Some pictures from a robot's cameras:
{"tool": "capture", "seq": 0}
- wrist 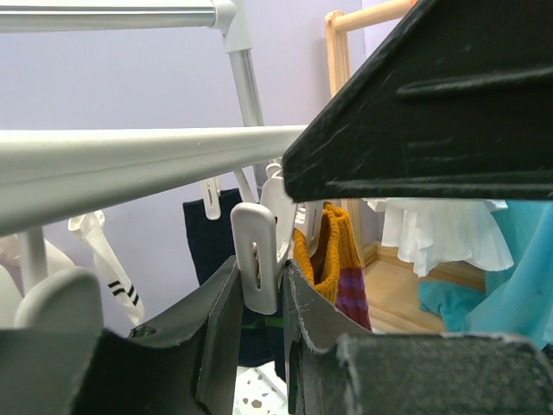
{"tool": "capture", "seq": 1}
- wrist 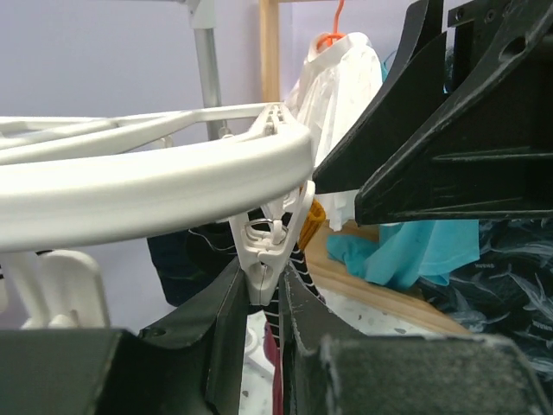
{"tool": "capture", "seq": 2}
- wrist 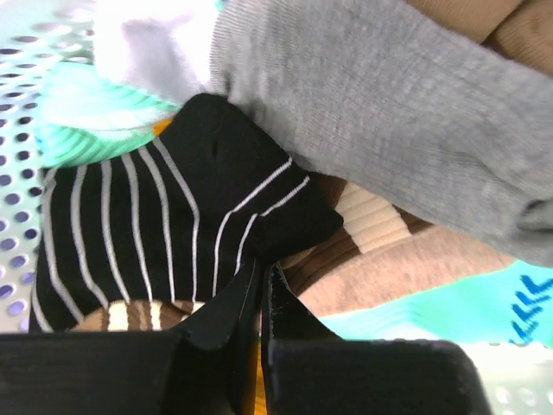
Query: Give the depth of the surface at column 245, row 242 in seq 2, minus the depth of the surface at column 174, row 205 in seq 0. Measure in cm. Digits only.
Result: -37.9
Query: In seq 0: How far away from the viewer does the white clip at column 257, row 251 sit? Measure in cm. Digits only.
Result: 11.9
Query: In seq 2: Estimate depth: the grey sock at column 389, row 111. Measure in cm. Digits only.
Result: 9.6
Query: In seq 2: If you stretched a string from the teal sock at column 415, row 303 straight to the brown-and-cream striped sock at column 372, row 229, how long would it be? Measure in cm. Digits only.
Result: 5.2
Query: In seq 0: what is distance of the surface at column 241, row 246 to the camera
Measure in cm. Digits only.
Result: 11.8
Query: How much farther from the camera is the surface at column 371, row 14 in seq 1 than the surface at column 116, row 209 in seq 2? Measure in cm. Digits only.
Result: 46.3
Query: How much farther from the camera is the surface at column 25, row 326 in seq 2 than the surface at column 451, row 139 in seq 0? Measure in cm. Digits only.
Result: 11.7
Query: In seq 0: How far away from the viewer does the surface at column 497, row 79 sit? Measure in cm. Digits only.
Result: 7.1
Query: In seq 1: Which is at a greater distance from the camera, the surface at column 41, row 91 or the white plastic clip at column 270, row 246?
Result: surface at column 41, row 91
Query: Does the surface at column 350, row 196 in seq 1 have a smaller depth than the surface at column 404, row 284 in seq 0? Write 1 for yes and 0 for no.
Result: 1
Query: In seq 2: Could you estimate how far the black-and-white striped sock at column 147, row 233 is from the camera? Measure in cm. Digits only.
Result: 14.8
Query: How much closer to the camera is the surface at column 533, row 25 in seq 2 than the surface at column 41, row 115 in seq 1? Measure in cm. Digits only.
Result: 32.5
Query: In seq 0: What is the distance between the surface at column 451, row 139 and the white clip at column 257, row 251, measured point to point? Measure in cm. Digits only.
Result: 7.1
